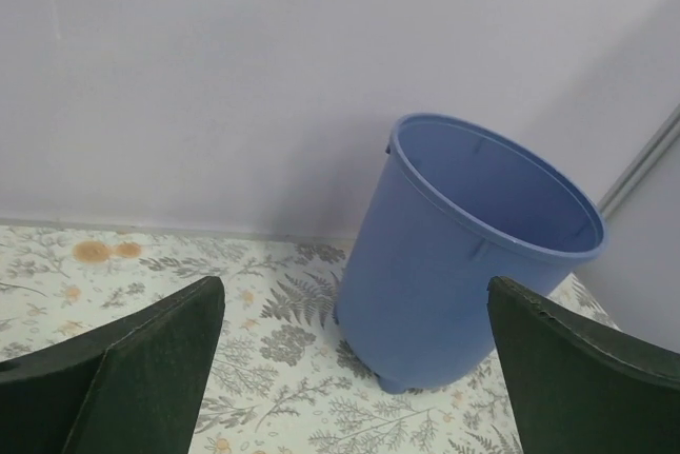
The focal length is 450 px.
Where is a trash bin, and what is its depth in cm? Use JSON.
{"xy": [410, 279], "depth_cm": 44.2}
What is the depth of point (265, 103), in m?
0.558
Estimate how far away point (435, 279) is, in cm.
42.5
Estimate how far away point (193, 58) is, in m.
0.496
